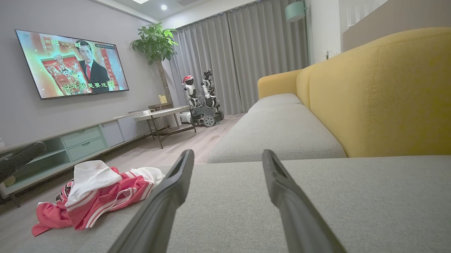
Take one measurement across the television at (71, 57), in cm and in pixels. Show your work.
Real size ≈ 72.9 cm
Endpoints: (69, 37), (75, 95)
Size in pixels = √((75 − 69)² + (95 − 37)²) = 58 px
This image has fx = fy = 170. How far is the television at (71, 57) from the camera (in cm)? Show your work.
Distance = focal length × real size ÷ size in pixels = 170 × 72.9 ÷ 58 = 213.7 cm
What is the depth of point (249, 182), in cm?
41.5
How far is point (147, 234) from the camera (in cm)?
6.2
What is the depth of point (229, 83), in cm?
376.8
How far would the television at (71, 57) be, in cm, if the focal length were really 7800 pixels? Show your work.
Distance = focal length × real size ÷ size in pixels = 7800 × 72.9 ÷ 58 = 9803.8 cm
